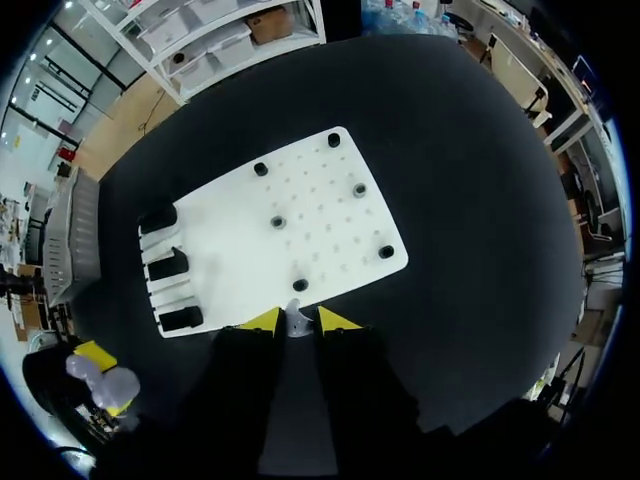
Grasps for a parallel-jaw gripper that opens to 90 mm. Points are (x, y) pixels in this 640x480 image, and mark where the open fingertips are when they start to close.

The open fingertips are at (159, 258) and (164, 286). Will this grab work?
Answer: Yes

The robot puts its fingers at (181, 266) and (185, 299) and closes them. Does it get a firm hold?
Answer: No

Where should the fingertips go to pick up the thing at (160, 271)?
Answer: [[153, 285], [188, 237]]

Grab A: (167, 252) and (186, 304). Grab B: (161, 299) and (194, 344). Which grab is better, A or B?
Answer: B

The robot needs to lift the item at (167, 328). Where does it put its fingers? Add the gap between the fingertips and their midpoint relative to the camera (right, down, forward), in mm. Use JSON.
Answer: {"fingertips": [[180, 299], [192, 335]], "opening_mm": 43, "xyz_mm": [-132, 92, 190]}

